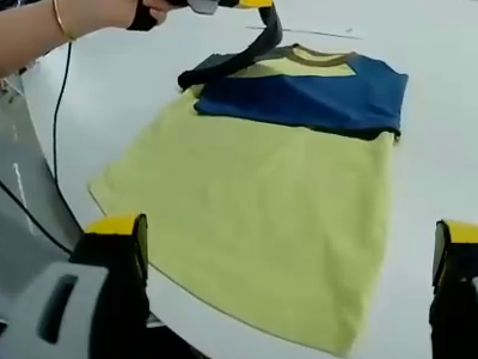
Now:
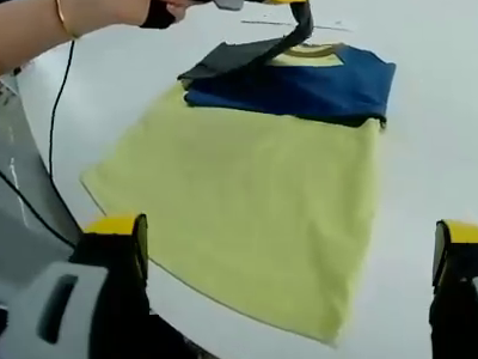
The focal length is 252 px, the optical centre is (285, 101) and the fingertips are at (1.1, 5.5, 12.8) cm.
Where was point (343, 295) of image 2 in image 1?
[357, 311]
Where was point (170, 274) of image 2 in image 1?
[176, 284]
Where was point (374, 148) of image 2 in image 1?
[388, 162]
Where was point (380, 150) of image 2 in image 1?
[394, 163]
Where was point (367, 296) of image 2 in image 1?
[380, 308]
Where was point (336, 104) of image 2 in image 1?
[349, 116]
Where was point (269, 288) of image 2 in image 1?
[280, 302]
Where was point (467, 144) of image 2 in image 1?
out of view
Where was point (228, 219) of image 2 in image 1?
[238, 231]
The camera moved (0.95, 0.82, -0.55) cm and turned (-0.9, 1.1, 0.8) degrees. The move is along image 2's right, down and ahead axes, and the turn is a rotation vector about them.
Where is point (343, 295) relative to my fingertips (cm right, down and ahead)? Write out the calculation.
In image 1: (357, 311)
Lens distortion: too large to triangulate
Depth by eye ≈ 15.1 cm
Right of the camera ≈ 4.6 cm
Down from the camera ≈ 15.3 cm
Offset = (right, down, depth) - fingertips = (4.6, 15.3, 15.1) - (1.1, 5.5, 12.8) = (3.5, 9.8, 2.3) cm
Between the fingers? no
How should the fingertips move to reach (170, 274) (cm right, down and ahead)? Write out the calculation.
In image 1: (176, 284)
Lens distortion: too large to triangulate
Depth by eye ≈ 17.5 cm
Right of the camera ≈ -10.7 cm
Down from the camera ≈ 16.1 cm
Offset = (right, down, depth) - fingertips = (-10.7, 16.1, 17.5) - (1.1, 5.5, 12.8) = (-11.8, 10.6, 4.7) cm
Between the fingers? no
